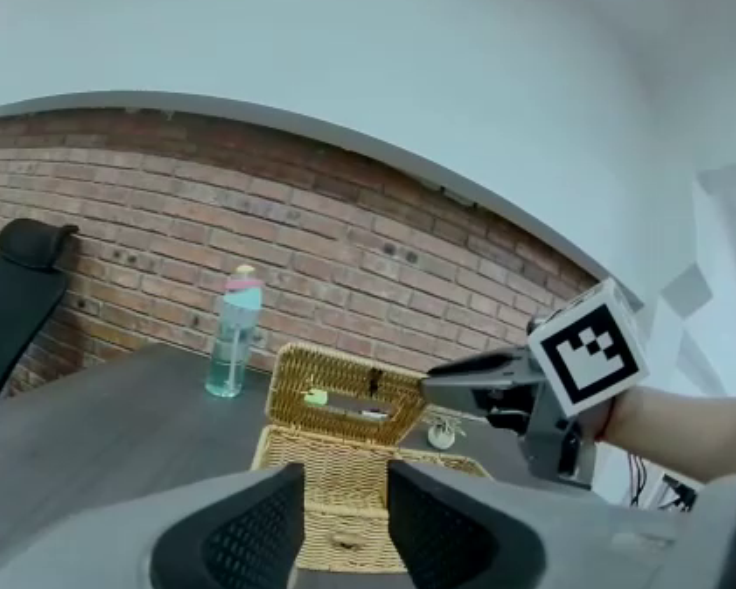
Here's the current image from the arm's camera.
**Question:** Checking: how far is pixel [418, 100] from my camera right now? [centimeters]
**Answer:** 65.9

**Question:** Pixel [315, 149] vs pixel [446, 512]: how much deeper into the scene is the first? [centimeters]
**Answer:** 67.5

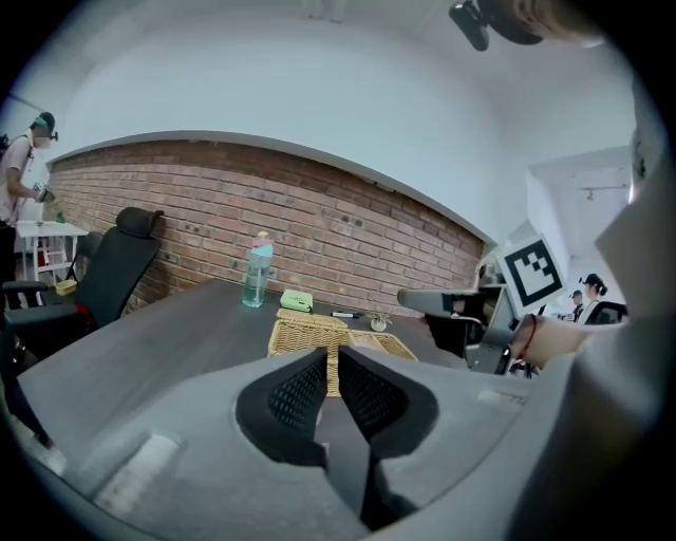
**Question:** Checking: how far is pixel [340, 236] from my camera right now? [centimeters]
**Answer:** 79.7

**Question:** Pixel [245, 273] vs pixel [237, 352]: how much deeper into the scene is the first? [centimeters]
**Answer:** 42.9

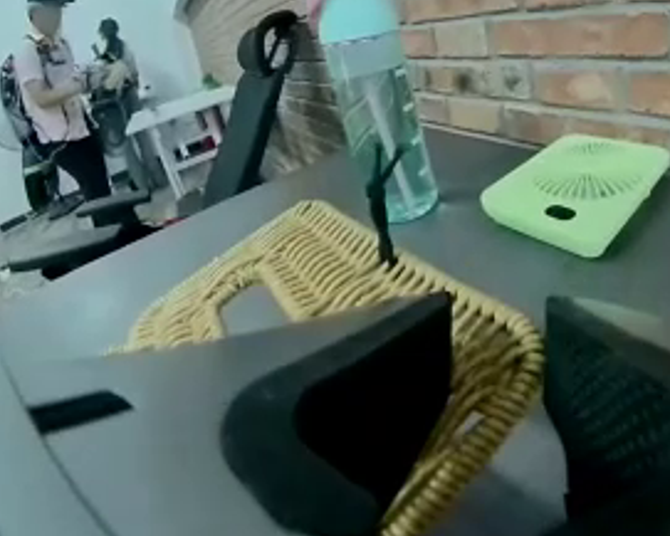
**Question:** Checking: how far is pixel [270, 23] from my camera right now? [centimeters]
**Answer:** 81.5

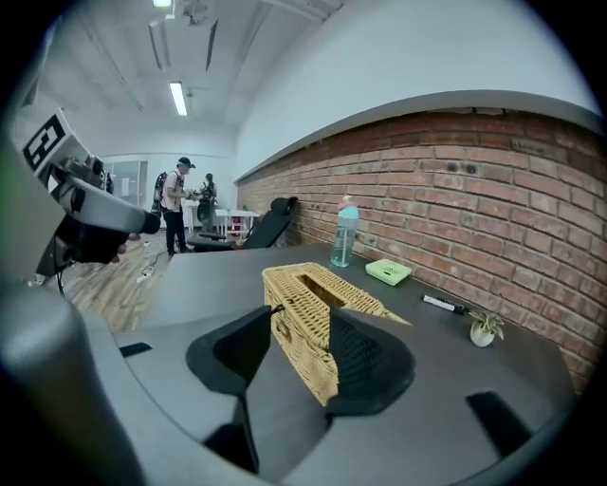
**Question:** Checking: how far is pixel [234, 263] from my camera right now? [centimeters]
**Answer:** 47.9

